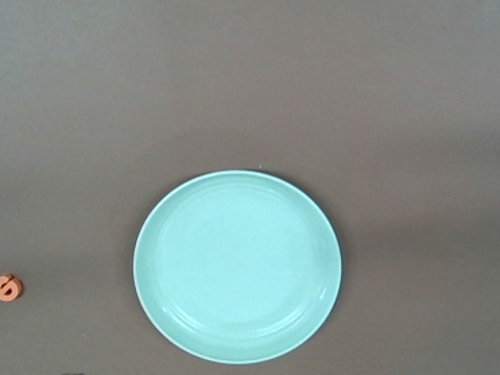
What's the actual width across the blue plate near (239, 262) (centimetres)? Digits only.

19.4

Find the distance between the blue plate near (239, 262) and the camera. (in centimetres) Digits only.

50.8

